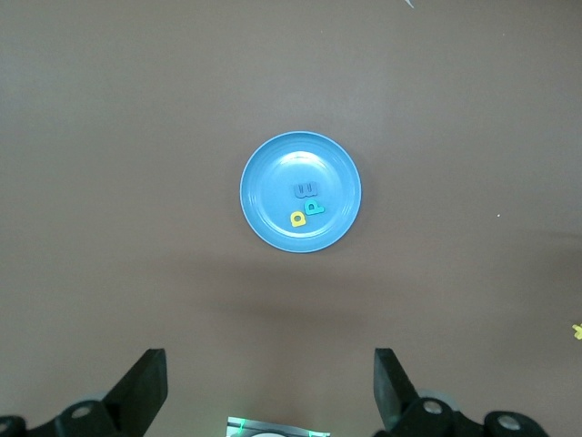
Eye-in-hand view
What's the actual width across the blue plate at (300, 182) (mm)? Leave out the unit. 196
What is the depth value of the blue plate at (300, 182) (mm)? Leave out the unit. 593
